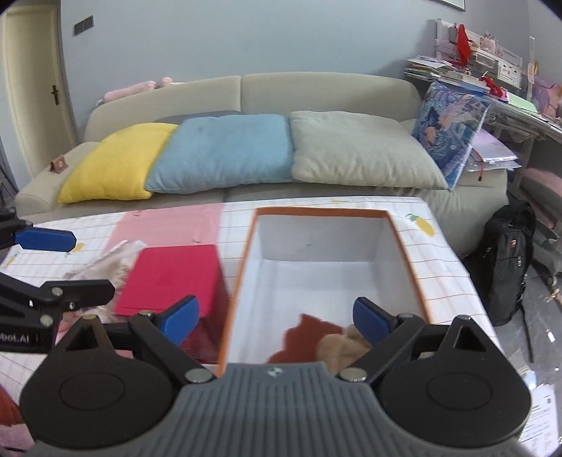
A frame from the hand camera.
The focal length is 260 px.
Of the two, point column 382, row 46 and the table seen at column 446, row 260, the one nearest the camera is the table seen at column 446, row 260.
Of the two, the sofa seen at column 316, row 91 and the open box seen at column 407, row 260, the one nearest the camera is the open box.
Of the two, point column 368, row 66 and the flat lid seen at column 169, row 278, the one nearest the camera is the flat lid seen at column 169, row 278.
Of the two, the pale fluffy toy seen at column 116, row 260 and point column 228, row 400, the one nearest the camera is point column 228, row 400.
